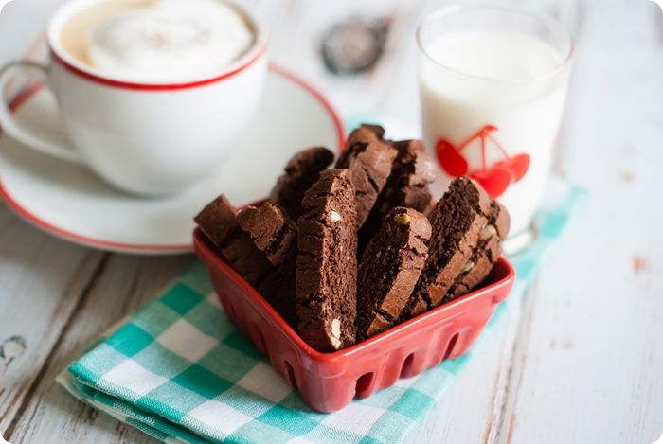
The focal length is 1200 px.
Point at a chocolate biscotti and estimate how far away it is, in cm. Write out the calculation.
Location: (327, 262)
Edges: (325, 349), (331, 169)
Span in pixels = sqrt((331 - 325)**2 + (349 - 169)**2) = 180 px
Actual span ~ 7.3 cm
Distance from the camera = focal length * actual span / span in pixels = 1200 * 7.3 / 180 = 48.7 cm
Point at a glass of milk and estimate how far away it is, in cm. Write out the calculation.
Location: (494, 101)
Edges: (481, 7), (513, 251)
Span in pixels = sqrt((513 - 481)**2 + (251 - 7)**2) = 246 px
Actual span ~ 12.0 cm
Distance from the camera = focal length * actual span / span in pixels = 1200 * 12.0 / 246 = 58.5 cm
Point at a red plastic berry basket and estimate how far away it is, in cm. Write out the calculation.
Location: (364, 355)
Edges: (230, 318), (472, 341)
Span in pixels = sqrt((472 - 230)**2 + (341 - 318)**2) = 243 px
Actual span ~ 10.3 cm
Distance from the camera = focal length * actual span / span in pixels = 1200 * 10.3 / 243 = 50.9 cm
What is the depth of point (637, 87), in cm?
76.6
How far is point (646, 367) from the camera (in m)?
0.559
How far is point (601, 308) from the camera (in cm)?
59.0
